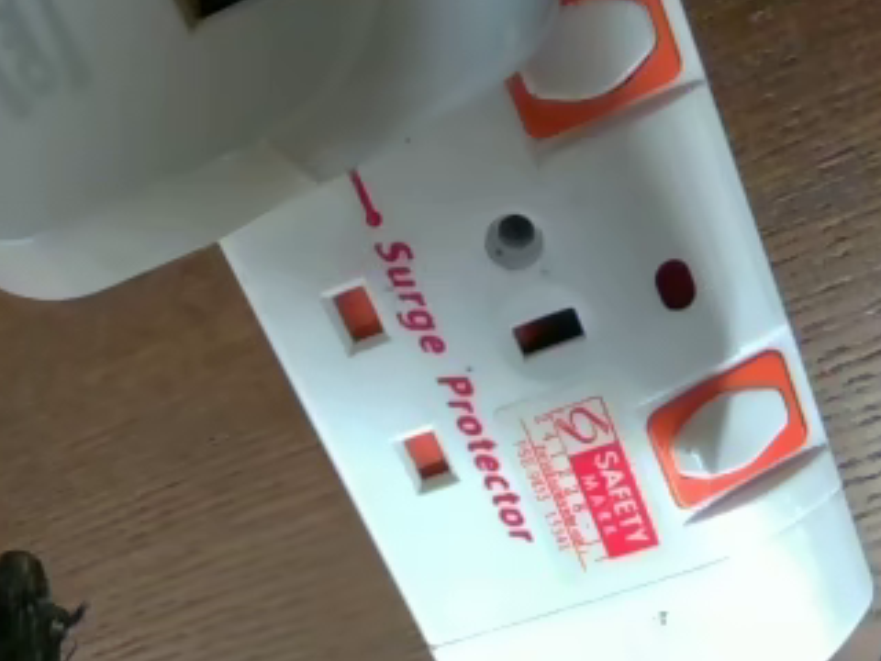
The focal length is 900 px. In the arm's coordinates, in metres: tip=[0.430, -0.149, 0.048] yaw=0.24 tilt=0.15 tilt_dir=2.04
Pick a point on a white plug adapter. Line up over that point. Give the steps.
White plug adapter: pixel (83, 9)
Spot straight below the gripper: (491, 475)
Error right in the picture ≈ -0.033 m
Error up in the picture ≈ 0.060 m
Picture right, in the arm's axes = (cos(yaw), sin(yaw)) = (cos(0.24), sin(0.24)) = (0.971, 0.238)
Picture up, in the arm's axes = (-sin(yaw), cos(yaw)) = (-0.238, 0.971)
Move = error right * picture right + error up * picture up = -0.033 * (0.971, 0.238) + 0.060 * (-0.238, 0.971) = (-0.046, 0.050) m
Goal = tip + move = (0.430, -0.149) + (-0.046, 0.050) = (0.384, -0.099) m
Length of the move = sqrt((-0.046)^2 + 0.050^2) = 0.068 m
Lined up before moving (within 0.02 m)? 0.068 >= 0.02, so no
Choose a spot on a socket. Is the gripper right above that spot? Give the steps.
Socket: pixel (549, 337)
Spot straight below the gripper: (491, 475)
Error right in the picture ≈ 0.007 m
Error up in the picture ≈ 0.020 m
Picture right, in the arm's axes = (cos(yaw), sin(yaw)) = (cos(0.24), sin(0.24)) = (0.971, 0.238)
Picture up, in the arm's axes = (-sin(yaw), cos(yaw)) = (-0.238, 0.971)
Move = error right * picture right + error up * picture up = 0.007 * (0.971, 0.238) + 0.020 * (-0.238, 0.971) = (0.002, 0.021) m
Goal = tip + move = (0.430, -0.149) + (0.002, 0.021) = (0.432, -0.128) m
Length of the move = sqrt(0.002^2 + 0.021^2) = 0.021 m
Lined up (within 0.02 m)? 0.021 >= 0.02, so no
